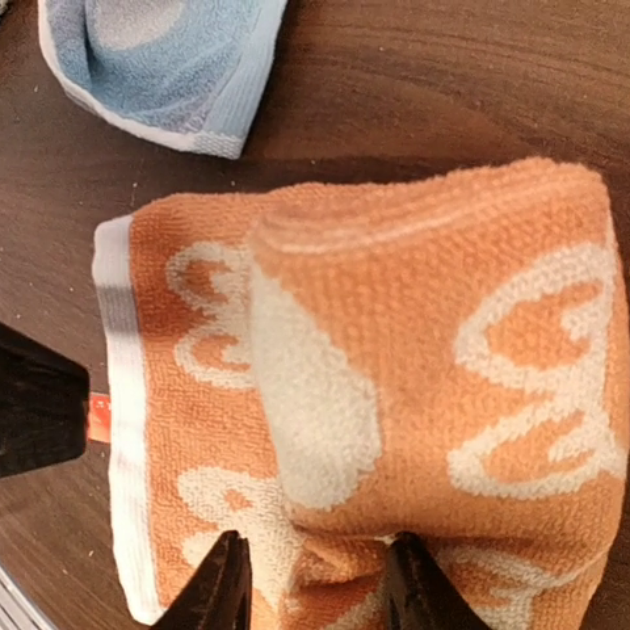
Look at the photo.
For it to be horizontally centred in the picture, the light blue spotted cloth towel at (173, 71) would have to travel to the right.
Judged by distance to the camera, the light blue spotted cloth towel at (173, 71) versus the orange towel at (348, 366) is farther.
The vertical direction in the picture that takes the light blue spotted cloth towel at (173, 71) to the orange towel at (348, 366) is down.
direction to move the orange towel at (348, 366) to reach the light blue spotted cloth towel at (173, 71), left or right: left
